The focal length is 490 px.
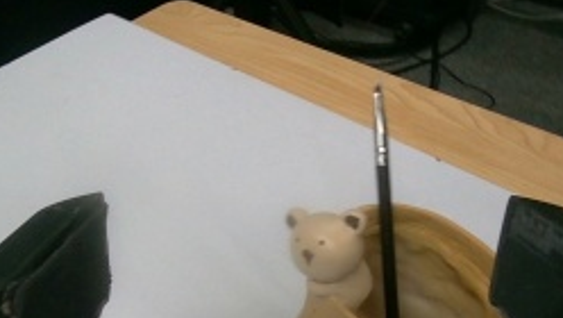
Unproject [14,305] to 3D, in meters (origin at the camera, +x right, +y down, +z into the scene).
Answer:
(-0.035, 0.019, 0.060)

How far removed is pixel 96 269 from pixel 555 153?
0.371 meters

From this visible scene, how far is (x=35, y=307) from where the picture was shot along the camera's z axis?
65 millimetres

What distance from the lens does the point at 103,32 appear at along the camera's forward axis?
51.2 cm

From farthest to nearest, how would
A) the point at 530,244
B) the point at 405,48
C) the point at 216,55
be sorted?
the point at 405,48, the point at 216,55, the point at 530,244

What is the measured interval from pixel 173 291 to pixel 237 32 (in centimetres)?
33.3

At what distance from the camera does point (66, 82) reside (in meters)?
0.446

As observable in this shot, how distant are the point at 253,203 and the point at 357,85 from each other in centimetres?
17.9

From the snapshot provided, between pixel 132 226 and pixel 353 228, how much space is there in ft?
0.609

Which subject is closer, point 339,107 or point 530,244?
point 530,244

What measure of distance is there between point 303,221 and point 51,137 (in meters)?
0.284

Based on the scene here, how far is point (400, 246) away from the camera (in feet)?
0.751

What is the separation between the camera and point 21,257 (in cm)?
6.8

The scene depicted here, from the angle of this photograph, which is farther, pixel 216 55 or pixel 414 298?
pixel 216 55

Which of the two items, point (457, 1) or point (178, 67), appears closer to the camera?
point (178, 67)

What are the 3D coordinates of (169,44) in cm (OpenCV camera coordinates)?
(-11.1, -11.1, 48.6)

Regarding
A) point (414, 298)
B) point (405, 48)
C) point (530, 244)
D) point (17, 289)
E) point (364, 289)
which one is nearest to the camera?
point (17, 289)

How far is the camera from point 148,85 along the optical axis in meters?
0.434

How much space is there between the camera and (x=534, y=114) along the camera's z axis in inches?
52.46

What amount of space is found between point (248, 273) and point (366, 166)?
116mm

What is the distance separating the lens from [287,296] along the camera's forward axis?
0.892ft

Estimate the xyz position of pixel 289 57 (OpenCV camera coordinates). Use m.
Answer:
(0.007, -0.097, 0.491)

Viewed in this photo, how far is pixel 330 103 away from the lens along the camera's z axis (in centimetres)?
43.3
